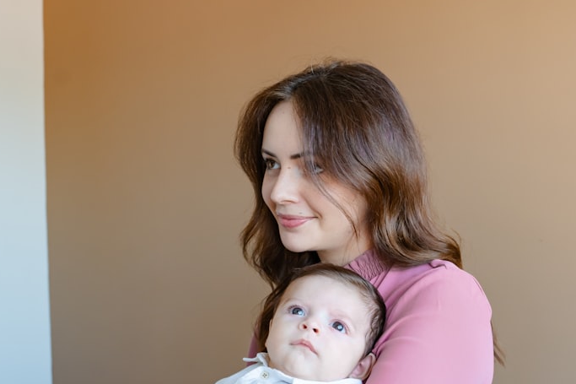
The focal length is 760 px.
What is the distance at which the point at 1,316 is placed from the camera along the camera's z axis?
3378 mm

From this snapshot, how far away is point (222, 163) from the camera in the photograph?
2.79 meters

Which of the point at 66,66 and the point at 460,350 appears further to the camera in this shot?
the point at 66,66

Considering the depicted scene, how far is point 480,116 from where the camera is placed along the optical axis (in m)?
2.07

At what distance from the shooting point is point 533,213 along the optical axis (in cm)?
197

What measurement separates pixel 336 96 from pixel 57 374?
2657mm

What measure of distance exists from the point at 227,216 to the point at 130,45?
90 cm

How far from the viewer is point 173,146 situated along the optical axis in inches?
116

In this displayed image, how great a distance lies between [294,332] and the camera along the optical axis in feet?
3.83

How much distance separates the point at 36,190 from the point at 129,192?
62 centimetres

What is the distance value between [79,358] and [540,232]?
2207 mm

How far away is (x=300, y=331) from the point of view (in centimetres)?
116

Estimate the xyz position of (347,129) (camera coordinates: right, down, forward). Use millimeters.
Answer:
(99, -105, 1267)

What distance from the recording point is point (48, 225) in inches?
139

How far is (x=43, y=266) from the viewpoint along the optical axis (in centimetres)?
352

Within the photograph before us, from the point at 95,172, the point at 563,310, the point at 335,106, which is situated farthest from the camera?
the point at 95,172

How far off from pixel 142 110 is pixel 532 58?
1.65 m

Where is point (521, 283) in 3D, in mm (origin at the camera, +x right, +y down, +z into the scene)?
(623, 243, 1985)

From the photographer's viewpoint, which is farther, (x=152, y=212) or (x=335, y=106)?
(x=152, y=212)

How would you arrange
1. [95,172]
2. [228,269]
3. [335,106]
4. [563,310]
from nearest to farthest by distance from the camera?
[335,106]
[563,310]
[228,269]
[95,172]

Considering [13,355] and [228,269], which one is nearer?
[228,269]

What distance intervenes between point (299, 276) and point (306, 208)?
0.12 m

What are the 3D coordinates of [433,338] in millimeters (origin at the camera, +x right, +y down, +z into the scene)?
(209, 211, 1078)
